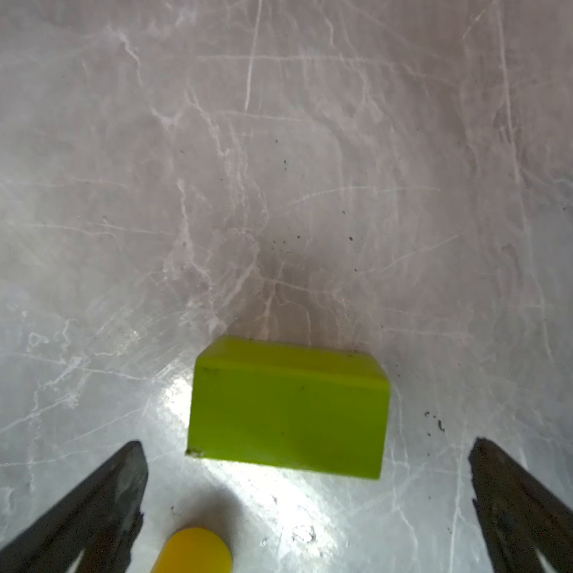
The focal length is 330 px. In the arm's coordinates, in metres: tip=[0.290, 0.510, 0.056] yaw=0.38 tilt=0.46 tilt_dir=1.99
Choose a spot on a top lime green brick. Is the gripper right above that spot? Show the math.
Top lime green brick: at (288, 406)
Spot straight below the gripper: (306, 442)
Offset right in the picture ≈ -0.005 m
Offset up in the picture ≈ 0.011 m
Picture right, in the arm's axes = (cos(yaw), sin(yaw)) = (cos(0.38), sin(0.38)) = (0.929, 0.371)
Picture up, in the arm's axes = (-sin(yaw), cos(yaw)) = (-0.371, 0.929)
Move = offset right × picture right + offset up × picture up = -0.005 × (0.929, 0.371) + 0.011 × (-0.371, 0.929) = (-0.009, 0.008) m
Goal = tip + move = (0.290, 0.510) + (-0.009, 0.008) = (0.281, 0.518) m
Distance to move = √((-0.009)² + 0.008²) = 0.012 m
Lined up (within 0.02 m)? 0.012 < 0.02, so yes
